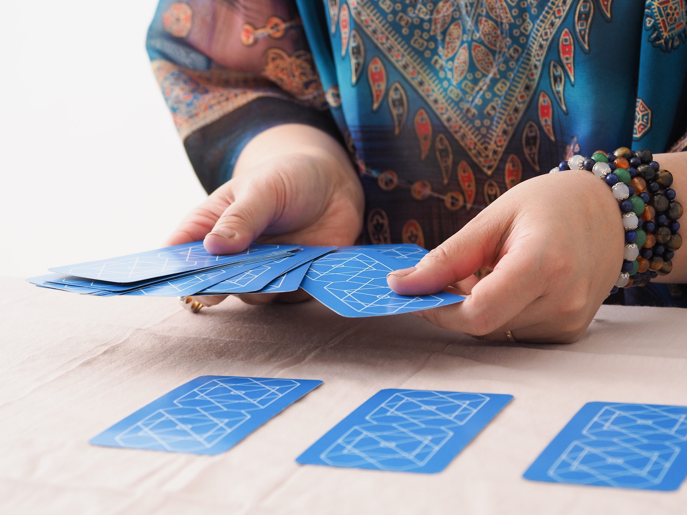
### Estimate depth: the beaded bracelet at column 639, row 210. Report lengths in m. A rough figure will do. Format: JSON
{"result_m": 0.39}

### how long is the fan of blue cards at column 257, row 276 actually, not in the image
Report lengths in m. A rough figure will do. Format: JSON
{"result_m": 0.19}

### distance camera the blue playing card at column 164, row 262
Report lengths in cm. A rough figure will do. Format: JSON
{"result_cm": 42}

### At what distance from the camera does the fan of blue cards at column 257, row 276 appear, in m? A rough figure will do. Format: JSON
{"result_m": 0.39}

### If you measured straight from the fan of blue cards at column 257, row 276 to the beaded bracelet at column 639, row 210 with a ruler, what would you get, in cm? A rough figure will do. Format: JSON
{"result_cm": 17}

